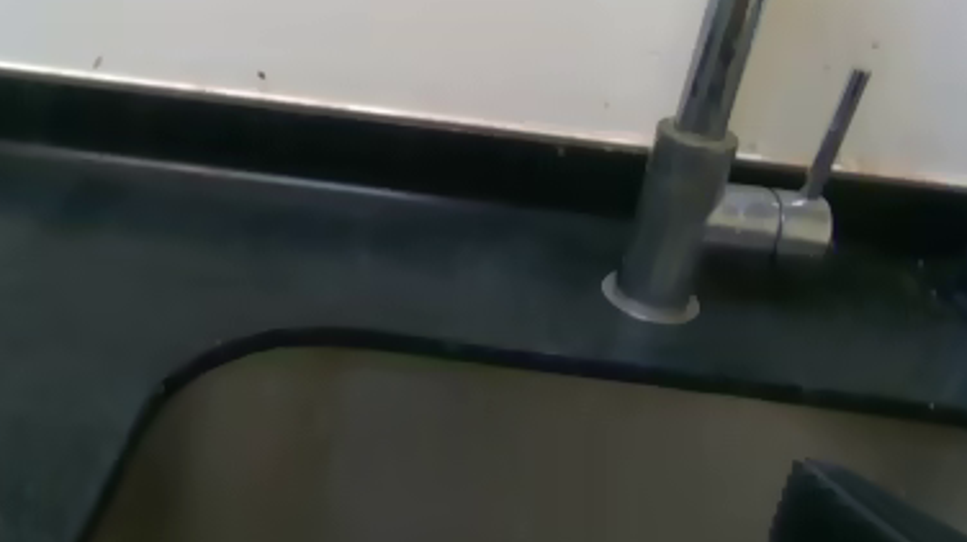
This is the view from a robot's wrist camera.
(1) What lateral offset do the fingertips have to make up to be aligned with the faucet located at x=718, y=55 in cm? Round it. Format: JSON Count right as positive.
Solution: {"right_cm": 16}
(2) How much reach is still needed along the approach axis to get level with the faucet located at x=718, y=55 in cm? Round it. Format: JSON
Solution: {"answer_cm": 31}
